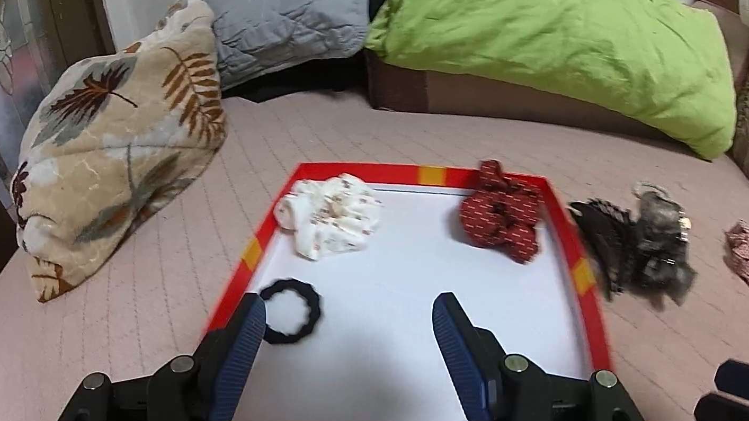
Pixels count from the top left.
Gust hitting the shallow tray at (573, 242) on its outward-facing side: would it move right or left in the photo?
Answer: left
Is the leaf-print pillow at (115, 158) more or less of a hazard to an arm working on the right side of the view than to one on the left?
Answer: less
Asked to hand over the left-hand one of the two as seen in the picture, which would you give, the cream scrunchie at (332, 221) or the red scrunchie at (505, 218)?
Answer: the cream scrunchie
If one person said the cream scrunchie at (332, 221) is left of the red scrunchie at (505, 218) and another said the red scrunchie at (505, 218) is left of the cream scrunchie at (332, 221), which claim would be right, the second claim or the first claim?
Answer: the first claim
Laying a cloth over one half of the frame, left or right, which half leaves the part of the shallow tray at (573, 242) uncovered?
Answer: left
